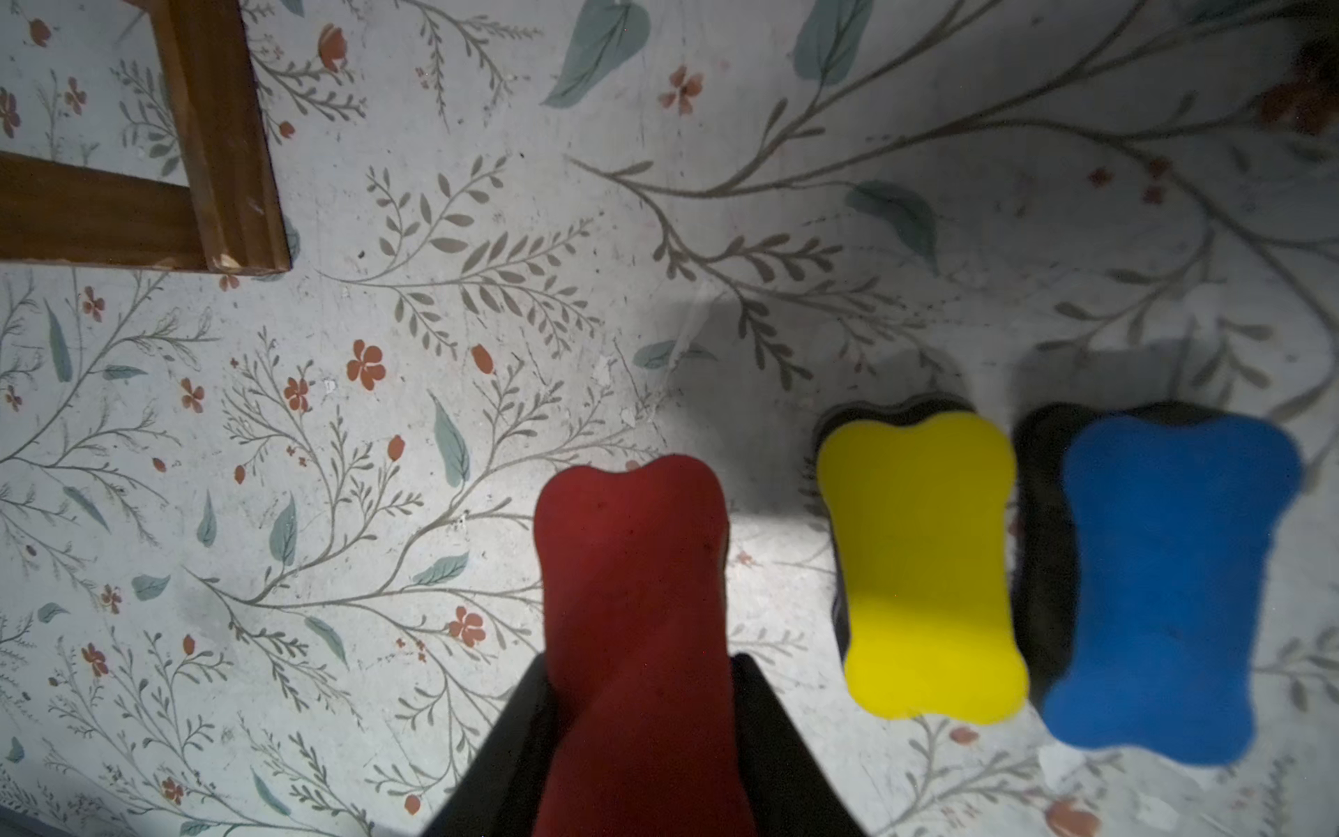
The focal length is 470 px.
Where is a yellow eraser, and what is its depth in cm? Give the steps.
Position in the image: (913, 486)
Opposite edges: (911, 425), (938, 713)
Apparent size = √((938 - 911)² + (713 - 425)²) = 289 px
Actual size ≈ 6.7 cm
Distance from the camera = focal length × actual size / apparent size = 470 × 6.7 / 289 = 10.9 cm
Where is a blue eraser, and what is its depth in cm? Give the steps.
Position in the image: (1178, 498)
Opposite edges: (1138, 745), (1189, 425)
Apparent size = √((1189 - 1138)² + (745 - 425)²) = 324 px
Actual size ≈ 6.6 cm
Distance from the camera = focal length × actual size / apparent size = 470 × 6.6 / 324 = 9.6 cm
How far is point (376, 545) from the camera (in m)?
0.182
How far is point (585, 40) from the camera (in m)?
0.128
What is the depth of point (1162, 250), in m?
0.102
